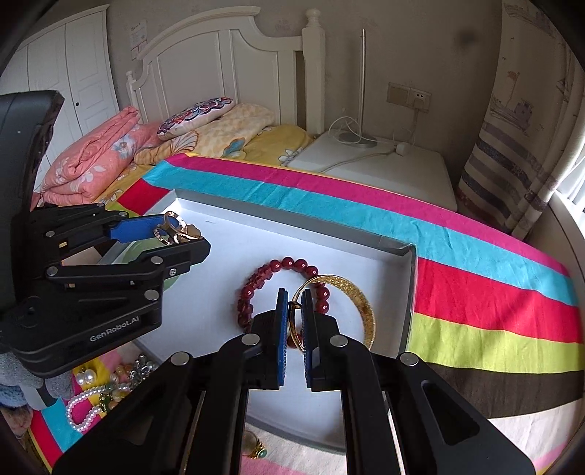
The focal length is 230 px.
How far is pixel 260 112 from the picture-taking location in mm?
882

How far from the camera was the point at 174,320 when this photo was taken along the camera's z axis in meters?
0.169

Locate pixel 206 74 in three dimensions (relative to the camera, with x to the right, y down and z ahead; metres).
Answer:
(-0.468, -0.892, 0.885)

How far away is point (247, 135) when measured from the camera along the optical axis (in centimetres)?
80.5

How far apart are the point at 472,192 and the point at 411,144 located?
15.12 inches

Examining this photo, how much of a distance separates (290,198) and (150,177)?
286mm

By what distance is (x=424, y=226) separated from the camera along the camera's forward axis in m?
0.242

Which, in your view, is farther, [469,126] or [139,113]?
[139,113]

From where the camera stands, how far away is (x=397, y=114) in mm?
739

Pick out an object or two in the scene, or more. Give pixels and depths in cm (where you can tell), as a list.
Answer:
- green stone (255,447)
- pearl string (86,406)
- white nightstand (384,164): 64.7 cm
- shallow white box (293,234): 22.9 cm
- folded quilt (94,157)
- gold bangle (347,310)

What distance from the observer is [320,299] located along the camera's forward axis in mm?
173

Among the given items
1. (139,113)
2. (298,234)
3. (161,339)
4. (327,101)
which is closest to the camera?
(161,339)

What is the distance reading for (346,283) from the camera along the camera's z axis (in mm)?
171

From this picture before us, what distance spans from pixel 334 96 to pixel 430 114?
408 millimetres

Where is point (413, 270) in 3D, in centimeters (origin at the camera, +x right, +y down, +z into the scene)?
(9.5, 2.3, 16.2)

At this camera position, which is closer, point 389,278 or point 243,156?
point 389,278

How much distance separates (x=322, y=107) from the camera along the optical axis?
0.829m

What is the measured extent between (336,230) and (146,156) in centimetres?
100.6
